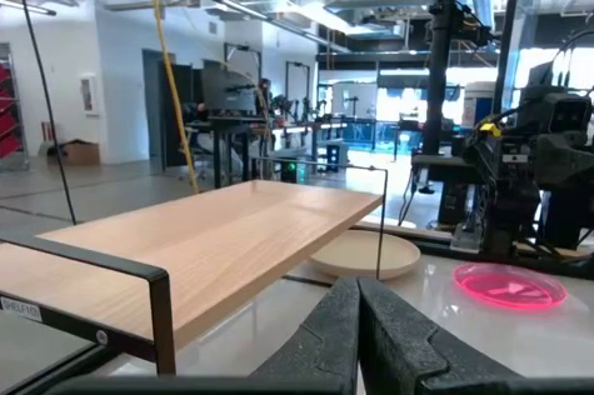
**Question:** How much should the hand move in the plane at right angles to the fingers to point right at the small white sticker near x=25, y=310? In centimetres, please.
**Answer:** That's 16.9 cm to the left and 6.0 cm down.

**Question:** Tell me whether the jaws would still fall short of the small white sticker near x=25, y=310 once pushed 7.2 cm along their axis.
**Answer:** Yes.

